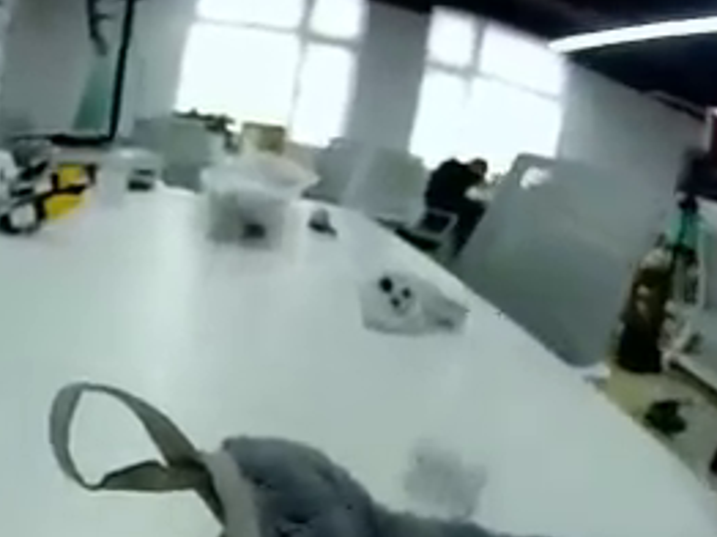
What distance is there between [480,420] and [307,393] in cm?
12.6

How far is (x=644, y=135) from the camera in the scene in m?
6.558

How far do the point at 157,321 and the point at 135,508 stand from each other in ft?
0.835

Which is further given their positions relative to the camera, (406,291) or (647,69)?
(647,69)

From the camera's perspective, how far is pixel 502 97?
19.984 ft

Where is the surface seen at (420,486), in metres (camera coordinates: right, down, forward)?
(0.035, 0.116, 0.297)

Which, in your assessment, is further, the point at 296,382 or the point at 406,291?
the point at 406,291

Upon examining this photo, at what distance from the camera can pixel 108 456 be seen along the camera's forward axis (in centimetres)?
25.9

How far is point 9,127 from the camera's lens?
4.615m

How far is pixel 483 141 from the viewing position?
6.124m

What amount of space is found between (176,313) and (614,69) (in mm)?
6948

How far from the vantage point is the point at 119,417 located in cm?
30.0

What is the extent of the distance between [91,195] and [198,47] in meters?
4.763

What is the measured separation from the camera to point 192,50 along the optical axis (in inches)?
206.68

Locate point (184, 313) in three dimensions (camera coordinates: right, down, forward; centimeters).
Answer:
(-15.4, 3.8, 50.1)

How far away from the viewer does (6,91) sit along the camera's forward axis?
4587 mm

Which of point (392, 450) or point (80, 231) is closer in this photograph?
point (392, 450)

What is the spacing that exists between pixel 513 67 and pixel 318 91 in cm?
219.6

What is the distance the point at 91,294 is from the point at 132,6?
1.587 m

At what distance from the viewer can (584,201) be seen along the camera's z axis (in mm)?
1051

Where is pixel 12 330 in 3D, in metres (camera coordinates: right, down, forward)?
(-0.261, 0.040, 0.383)

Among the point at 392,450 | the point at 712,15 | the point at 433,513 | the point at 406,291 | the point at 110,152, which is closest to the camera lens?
the point at 433,513

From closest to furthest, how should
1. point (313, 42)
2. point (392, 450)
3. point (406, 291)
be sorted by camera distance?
point (392, 450)
point (406, 291)
point (313, 42)
